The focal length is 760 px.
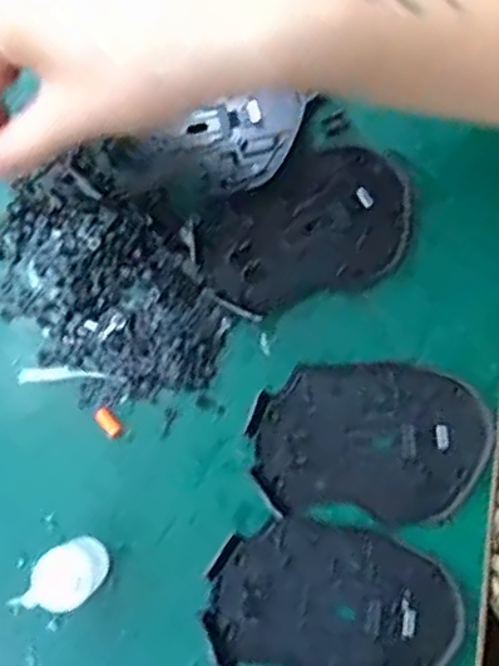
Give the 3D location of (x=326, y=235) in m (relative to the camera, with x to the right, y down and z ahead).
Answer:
(0.039, -0.050, 0.383)

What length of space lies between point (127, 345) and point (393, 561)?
162 millimetres

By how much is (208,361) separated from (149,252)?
0.201 ft

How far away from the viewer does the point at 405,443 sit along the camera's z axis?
37.3cm

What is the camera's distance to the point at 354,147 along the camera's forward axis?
38.8 cm

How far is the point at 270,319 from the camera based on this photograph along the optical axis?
1.246ft

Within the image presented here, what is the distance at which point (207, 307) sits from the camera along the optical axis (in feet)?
1.235

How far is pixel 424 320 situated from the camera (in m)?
0.385

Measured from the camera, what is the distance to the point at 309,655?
1.173 ft

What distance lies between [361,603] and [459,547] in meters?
0.053

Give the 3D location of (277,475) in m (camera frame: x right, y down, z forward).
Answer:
(0.014, 0.067, 0.369)

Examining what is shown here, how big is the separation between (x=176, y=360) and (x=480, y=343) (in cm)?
15.5

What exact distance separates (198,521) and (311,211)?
16.0 cm

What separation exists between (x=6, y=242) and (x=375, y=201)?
7.37 inches

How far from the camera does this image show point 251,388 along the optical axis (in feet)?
1.233

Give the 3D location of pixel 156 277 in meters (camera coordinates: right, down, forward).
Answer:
(-0.046, -0.027, 0.377)

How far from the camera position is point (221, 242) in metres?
0.379

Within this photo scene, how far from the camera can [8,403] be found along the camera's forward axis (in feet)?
1.236
